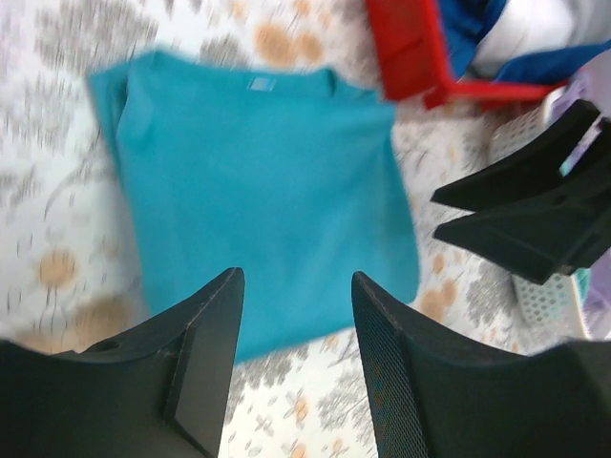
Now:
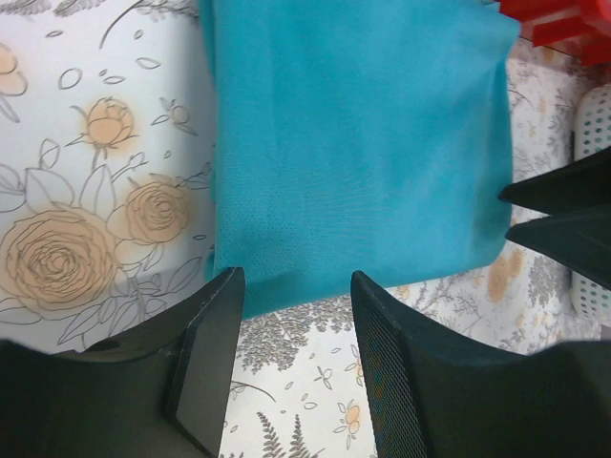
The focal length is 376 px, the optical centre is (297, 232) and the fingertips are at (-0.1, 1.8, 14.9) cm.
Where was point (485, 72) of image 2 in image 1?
[371, 150]
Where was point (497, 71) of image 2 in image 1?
[384, 145]
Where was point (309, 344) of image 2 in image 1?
[246, 401]
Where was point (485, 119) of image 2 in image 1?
[378, 188]
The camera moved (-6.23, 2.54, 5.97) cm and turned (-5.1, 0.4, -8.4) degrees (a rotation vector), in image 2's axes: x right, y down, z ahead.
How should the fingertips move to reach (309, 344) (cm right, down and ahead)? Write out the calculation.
In image 1: (246, 401)
Lens distortion: small
Without the rotation = (246, 401) rotated by (5.1, -0.4, 8.4) degrees = (224, 353)
Parallax in x = 224 − 309 = -85 px
Pixels from centre = 224 − 297 = -73 px
Depth = (focal length × move right − pixels from centre × move ahead) ÷ parallax = (376 × (-6.23) − (-73) × 5.97) ÷ (-85) = (-2342.48 − (-435.81)) ÷ (-85) = -1906.67 ÷ (-85) = 22.4 cm
Right of the camera = (x − centre x) × depth ÷ focal length = (309 − 297) × 22.4 ÷ 376 = 0.7 cm
Down from the camera = (y − centre y) × depth ÷ focal length = (344 − 232) × 22.4 ÷ 376 = 6.7 cm
From the fingertips = (right, down, depth) − fingertips = (0.7, 6.7, 22.4) − (-0.1, 1.8, 14.9) = (0.8, 4.9, 7.5) cm
Between the fingers? no
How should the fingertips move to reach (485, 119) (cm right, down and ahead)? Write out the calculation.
In image 1: (378, 188)
Lens distortion: small
Without the rotation = (378, 188) rotated by (5.1, -0.4, 8.4) degrees = (384, 166)
Parallax in x = 384 − 485 = -101 px
Pixels from centre = 384 − 297 = 87 px
Depth = (focal length × move right − pixels from centre × move ahead) ÷ parallax = (376 × (-6.23) − 87 × 5.97) ÷ (-101) = (-2342.48 − 519.39) ÷ (-101) = -2861.87 ÷ (-101) = 28.3 cm
Right of the camera ≈ 14.3 cm
Down from the camera ≈ -8.6 cm
From the fingertips = (right, down, depth) − fingertips = (14.3, -8.6, 28.3) − (-0.1, 1.8, 14.9) = (14.4, -10.4, 13.4) cm
Between the fingers? no
